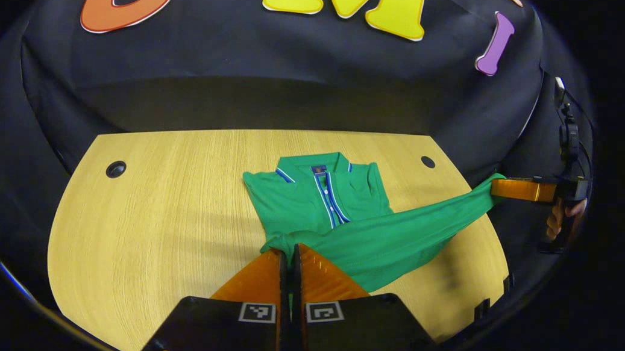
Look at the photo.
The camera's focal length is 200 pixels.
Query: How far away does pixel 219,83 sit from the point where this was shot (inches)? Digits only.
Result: 11.1
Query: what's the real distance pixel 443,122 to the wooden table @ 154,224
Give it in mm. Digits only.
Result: 742
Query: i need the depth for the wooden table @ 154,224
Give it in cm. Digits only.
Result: 22.7
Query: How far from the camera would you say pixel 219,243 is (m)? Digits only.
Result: 0.244
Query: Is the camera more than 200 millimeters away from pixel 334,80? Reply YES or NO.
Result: YES
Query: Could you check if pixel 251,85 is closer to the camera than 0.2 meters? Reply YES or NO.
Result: NO
